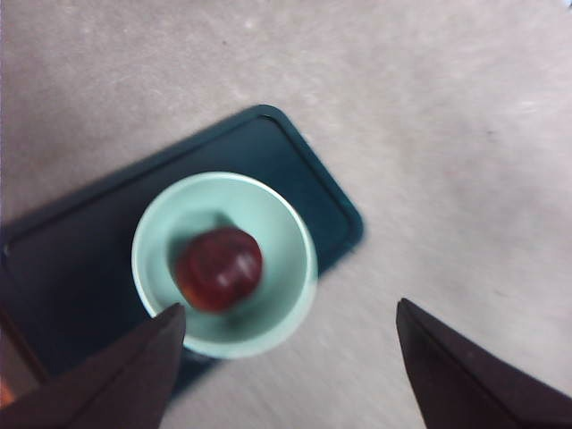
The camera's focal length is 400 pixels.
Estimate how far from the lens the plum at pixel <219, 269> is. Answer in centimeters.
28.6 centimeters.
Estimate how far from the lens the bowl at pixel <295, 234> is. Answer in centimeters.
30.5 centimeters.
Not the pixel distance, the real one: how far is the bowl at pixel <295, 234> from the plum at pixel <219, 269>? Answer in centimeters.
6.2 centimeters.
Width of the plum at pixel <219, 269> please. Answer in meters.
0.064 meters.
